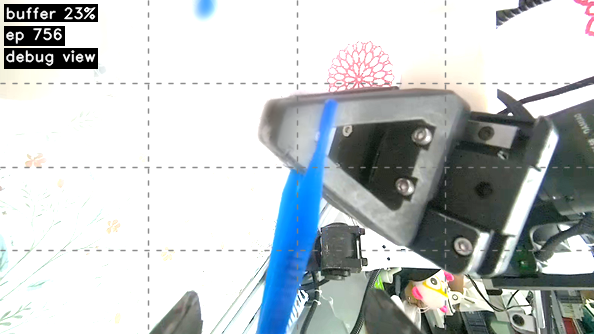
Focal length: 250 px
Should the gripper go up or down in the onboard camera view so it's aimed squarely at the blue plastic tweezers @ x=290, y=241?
up
